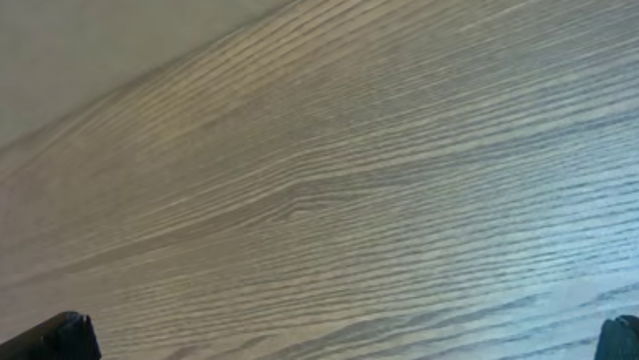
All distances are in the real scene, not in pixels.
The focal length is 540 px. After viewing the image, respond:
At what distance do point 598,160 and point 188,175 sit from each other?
1.058ft

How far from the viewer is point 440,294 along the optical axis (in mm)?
324

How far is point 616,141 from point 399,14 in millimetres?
172

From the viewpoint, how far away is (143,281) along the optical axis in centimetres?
47.8

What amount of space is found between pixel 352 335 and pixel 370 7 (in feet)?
0.762

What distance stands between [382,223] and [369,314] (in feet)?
0.192

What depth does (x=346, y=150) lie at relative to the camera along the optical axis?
0.381 m

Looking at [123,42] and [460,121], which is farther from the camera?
[123,42]

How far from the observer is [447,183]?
1.096 feet

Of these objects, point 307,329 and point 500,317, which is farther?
point 307,329

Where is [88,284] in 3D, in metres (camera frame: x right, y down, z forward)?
(-0.214, 0.097, 0.519)

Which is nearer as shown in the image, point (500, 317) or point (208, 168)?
point (500, 317)

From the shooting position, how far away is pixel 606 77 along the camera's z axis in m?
0.290

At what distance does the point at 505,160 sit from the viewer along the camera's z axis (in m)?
0.315

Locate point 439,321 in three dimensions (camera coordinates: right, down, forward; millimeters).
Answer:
(72, 83, 322)

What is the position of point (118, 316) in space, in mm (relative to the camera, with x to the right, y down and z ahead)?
(-175, 118, 487)

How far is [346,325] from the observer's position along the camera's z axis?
357 millimetres

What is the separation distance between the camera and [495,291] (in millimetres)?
306

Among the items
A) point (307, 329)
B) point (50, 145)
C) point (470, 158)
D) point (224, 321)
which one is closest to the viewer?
point (470, 158)

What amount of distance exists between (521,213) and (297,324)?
0.558 feet

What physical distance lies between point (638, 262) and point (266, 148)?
265mm

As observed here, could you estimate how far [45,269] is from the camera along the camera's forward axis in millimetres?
565

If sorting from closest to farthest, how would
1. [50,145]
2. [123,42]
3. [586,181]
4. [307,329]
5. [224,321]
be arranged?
[586,181], [307,329], [224,321], [123,42], [50,145]
